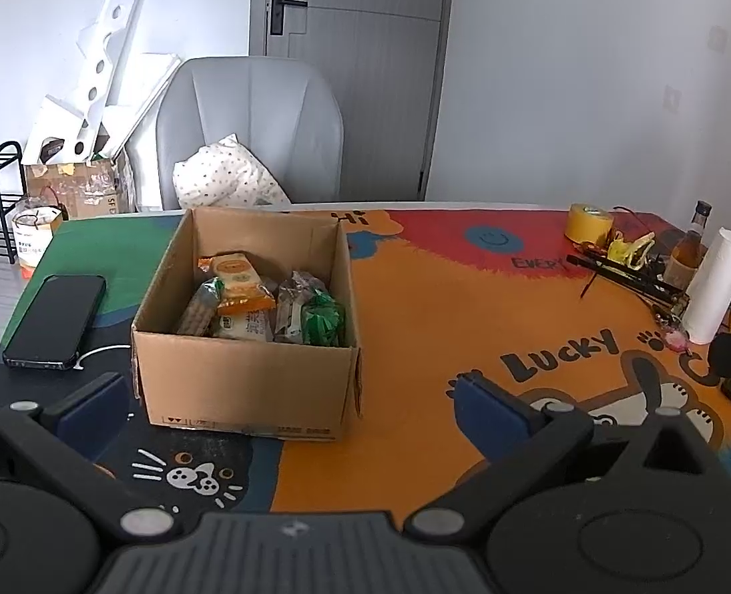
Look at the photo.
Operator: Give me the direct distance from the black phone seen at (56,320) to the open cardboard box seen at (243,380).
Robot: 24.1 cm
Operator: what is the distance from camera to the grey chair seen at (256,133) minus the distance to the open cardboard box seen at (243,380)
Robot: 88.5 cm
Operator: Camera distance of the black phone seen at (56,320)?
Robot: 42.6 cm
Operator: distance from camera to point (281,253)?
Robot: 50.5 cm
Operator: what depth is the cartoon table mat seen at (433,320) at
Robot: 54.4 cm
